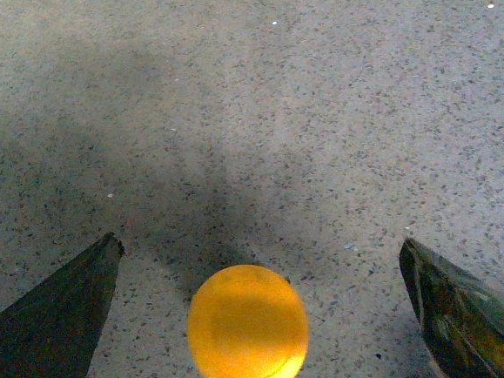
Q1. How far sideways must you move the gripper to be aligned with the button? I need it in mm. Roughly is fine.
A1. left 2

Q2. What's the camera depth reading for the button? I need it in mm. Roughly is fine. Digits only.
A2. 104

